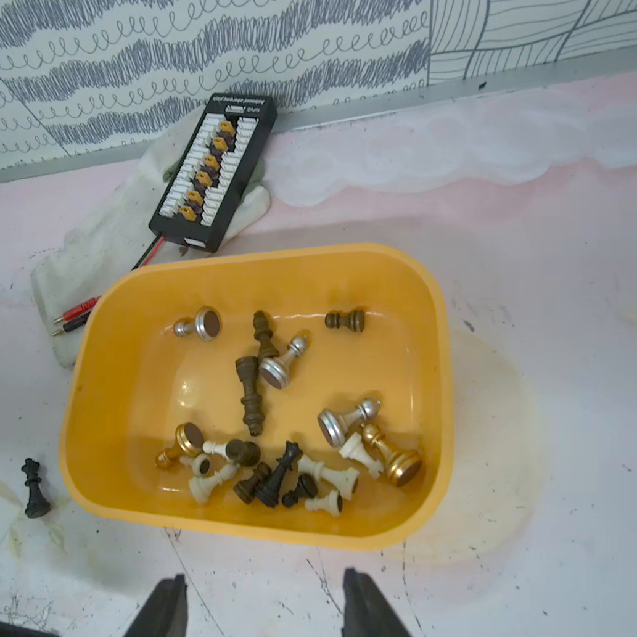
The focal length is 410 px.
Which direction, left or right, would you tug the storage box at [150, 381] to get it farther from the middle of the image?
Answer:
left
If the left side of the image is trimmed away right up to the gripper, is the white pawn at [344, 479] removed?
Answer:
no
